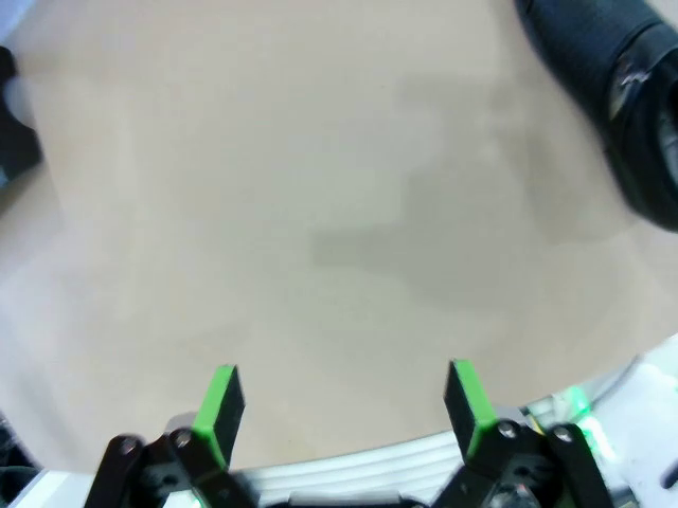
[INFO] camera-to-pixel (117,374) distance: 37.5 centimeters.
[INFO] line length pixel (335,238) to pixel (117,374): 30.0 centimeters.
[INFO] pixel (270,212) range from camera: 29.6 centimeters.
